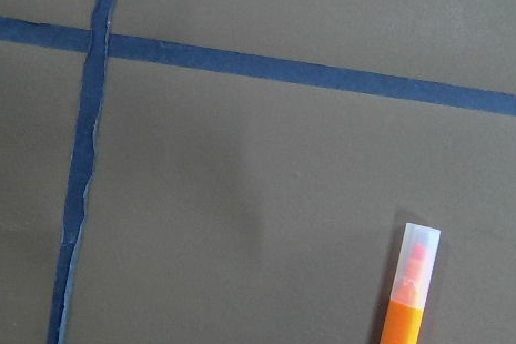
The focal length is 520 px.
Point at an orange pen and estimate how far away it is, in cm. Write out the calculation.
Position in the image: (420, 246)
Edge pixels: (385, 320), (419, 328)
Span in pixels = sqrt((419 - 385)^2 + (328 - 320)^2) = 35 px
Real span ≈ 1.5 cm
Distance from the camera = focal length * real span / span in pixels = 520 * 1.5 / 35 = 22.3 cm
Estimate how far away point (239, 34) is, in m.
0.227
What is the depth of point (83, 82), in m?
0.216
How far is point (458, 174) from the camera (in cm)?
24.2
